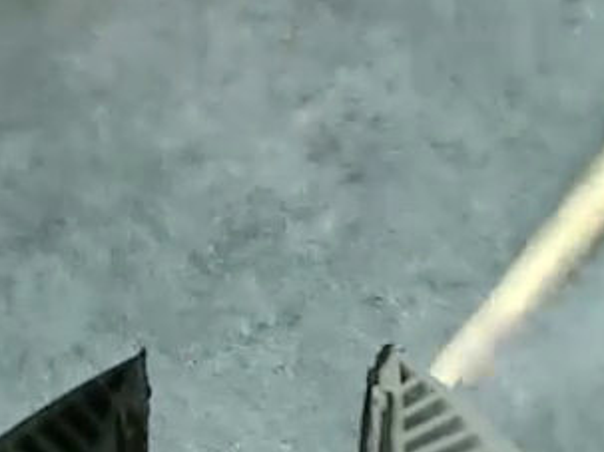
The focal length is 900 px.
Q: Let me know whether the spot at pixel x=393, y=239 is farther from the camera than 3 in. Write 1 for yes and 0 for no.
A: 1
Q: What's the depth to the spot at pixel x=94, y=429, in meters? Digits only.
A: 0.113
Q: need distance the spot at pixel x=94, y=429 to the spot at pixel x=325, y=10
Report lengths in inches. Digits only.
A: 3.5
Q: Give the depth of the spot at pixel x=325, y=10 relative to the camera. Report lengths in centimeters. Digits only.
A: 16.5
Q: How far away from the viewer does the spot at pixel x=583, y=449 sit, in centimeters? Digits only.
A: 16.1
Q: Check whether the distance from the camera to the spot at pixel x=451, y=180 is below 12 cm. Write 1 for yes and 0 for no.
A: 0
